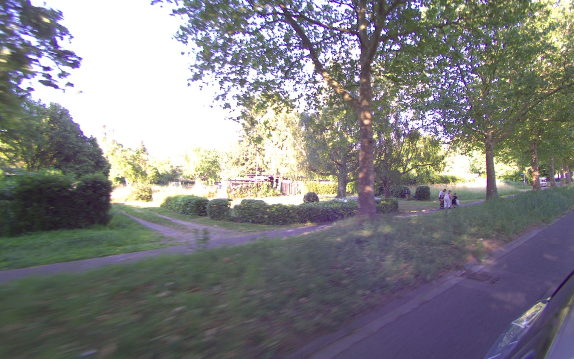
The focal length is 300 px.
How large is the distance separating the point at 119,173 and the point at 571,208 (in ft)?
108

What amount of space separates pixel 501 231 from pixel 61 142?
143 feet

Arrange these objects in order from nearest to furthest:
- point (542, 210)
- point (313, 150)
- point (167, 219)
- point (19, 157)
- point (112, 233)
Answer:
1. point (542, 210)
2. point (112, 233)
3. point (167, 219)
4. point (313, 150)
5. point (19, 157)

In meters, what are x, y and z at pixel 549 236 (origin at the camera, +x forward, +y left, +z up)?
(7.45, -6.70, -1.46)

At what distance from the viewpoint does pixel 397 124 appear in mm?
18490

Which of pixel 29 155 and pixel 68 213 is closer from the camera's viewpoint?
pixel 68 213

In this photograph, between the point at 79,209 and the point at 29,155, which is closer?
the point at 79,209

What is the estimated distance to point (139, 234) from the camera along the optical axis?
497 inches

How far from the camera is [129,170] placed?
29.1m

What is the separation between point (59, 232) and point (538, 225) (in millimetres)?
17080

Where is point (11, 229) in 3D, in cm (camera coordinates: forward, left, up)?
(1168, 1070, -204)

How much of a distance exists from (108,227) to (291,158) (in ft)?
47.7

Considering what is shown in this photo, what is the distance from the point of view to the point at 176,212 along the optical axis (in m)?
19.1

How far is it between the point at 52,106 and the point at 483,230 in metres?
47.2

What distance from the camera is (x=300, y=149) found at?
2650 centimetres

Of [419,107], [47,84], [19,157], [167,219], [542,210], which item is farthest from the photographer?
[19,157]

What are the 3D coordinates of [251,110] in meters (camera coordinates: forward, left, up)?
(9.67, 1.02, 2.05)

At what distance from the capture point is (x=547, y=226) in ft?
29.4

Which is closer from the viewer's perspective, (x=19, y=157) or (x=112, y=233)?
(x=112, y=233)

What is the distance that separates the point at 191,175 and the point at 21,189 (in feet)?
104

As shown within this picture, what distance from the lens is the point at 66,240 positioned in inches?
431

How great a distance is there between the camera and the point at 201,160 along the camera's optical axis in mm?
40865

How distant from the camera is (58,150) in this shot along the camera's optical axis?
36.9 metres
